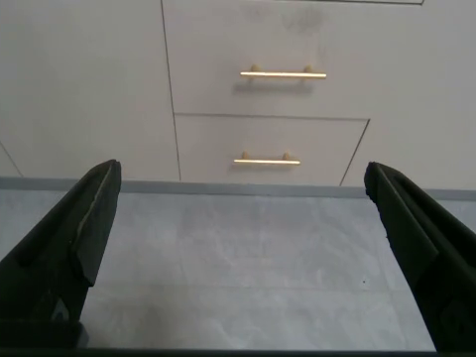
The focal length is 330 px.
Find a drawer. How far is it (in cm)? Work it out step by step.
Position in the image: (318, 142)
Edges: (179, 148), (353, 152)
Size in the image = sqrt((353 - 179)^2 + (152 - 148)^2) = 174 px
Actual size ≈ 38.7 cm
Depth = focal length * actual size / size in the image = 330 * 38.7 / 174 = 73.4 cm
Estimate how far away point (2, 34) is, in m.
0.53
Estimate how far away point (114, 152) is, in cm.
72.9
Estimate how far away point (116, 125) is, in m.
0.67
